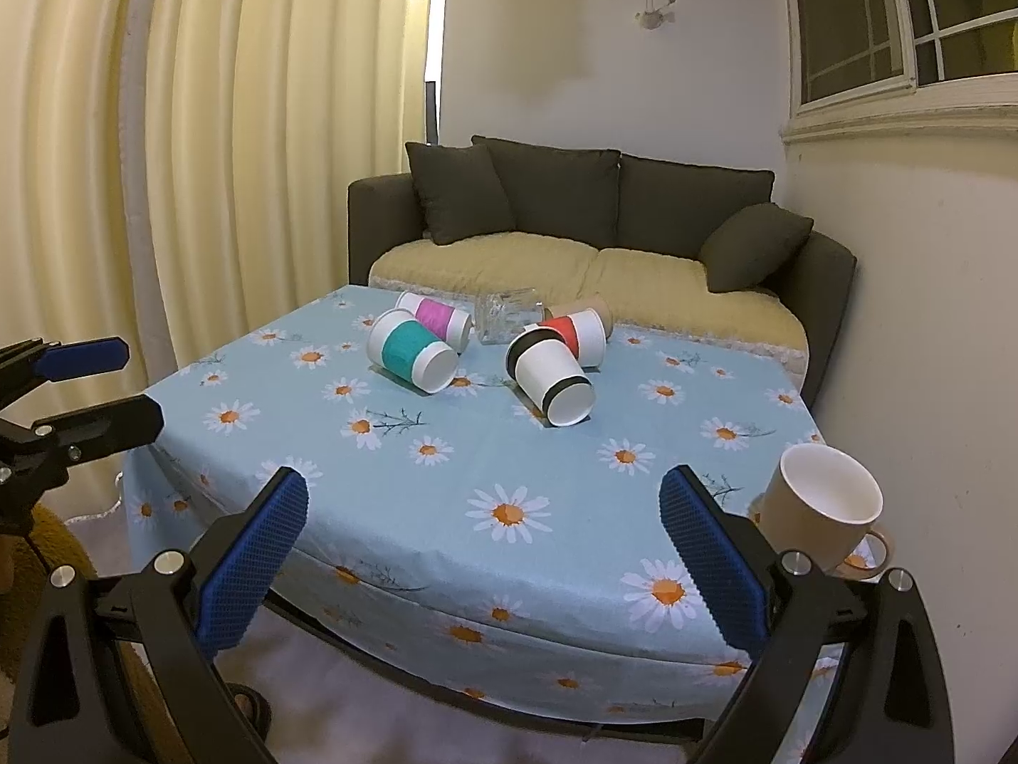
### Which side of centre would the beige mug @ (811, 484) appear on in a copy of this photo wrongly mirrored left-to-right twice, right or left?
Right.

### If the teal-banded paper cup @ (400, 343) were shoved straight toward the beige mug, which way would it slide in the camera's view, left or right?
Right.

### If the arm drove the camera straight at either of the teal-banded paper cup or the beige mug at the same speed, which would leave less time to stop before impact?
The beige mug.

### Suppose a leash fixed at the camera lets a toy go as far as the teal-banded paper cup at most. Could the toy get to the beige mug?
Yes.

